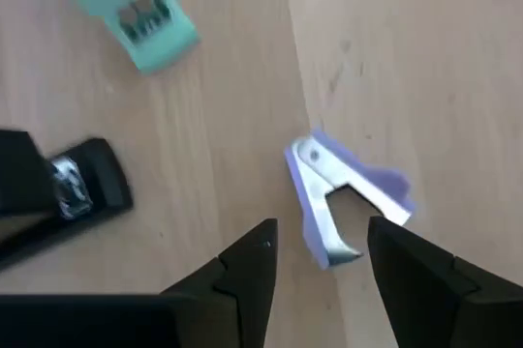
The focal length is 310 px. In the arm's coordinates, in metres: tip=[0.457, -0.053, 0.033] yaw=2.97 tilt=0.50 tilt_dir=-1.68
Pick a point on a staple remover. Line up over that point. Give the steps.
Staple remover: pixel (317, 192)
Going straight down, the gripper lands at: (319, 228)
Gap right in the picture ~ 0.000 m
Gap up in the picture ~ 0.014 m
Picture right, in the arm's axes = (cos(yaw), sin(yaw)) = (cos(2.97), sin(2.97)) = (-0.985, 0.171)
Picture up, in the arm's axes = (-sin(yaw), cos(yaw)) = (-0.171, -0.985)
Move = gap right * picture right + gap up * picture up = 0.000 * (-0.985, 0.171) + 0.014 * (-0.171, -0.985) = (-0.002, -0.014) m
Target = tip + move = (0.457, -0.053) + (-0.002, -0.014) = (0.455, -0.067) m
Distance to move = sqrt((-0.002)**2 + (-0.014)**2) = 0.014 m
Lined up before the move (within 0.02 m)? 0.014 < 0.02, so yes
